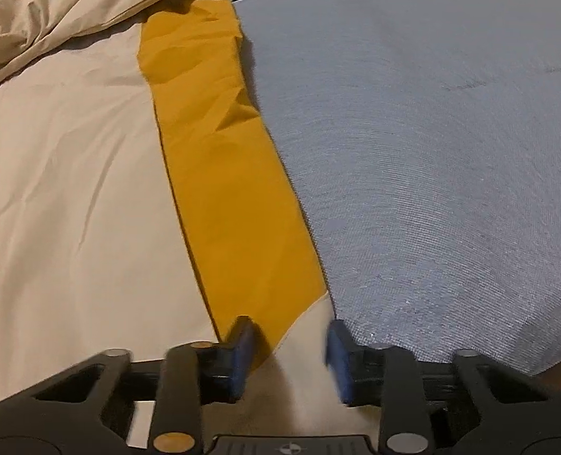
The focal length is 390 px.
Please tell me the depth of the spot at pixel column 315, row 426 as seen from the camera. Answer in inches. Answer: Approx. 5.3 inches
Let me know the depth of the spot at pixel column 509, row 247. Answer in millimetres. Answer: Approx. 179 millimetres
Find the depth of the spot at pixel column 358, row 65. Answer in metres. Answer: Approx. 0.261 metres
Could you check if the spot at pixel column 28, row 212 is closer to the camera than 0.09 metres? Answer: No
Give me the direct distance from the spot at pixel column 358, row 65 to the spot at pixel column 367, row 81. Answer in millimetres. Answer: Approx. 20 millimetres
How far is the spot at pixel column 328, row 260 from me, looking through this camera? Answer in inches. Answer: Approx. 7.4 inches
